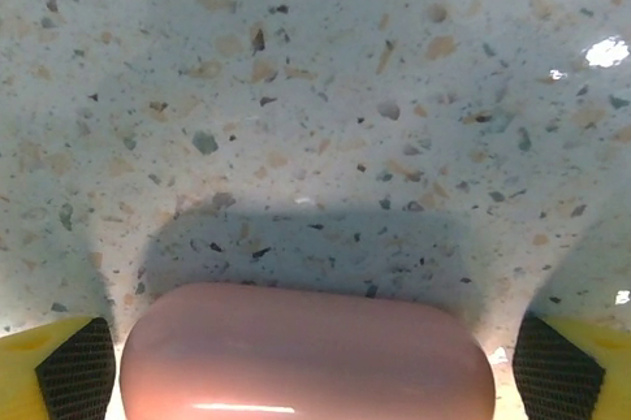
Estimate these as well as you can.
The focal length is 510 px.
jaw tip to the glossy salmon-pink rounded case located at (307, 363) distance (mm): 16
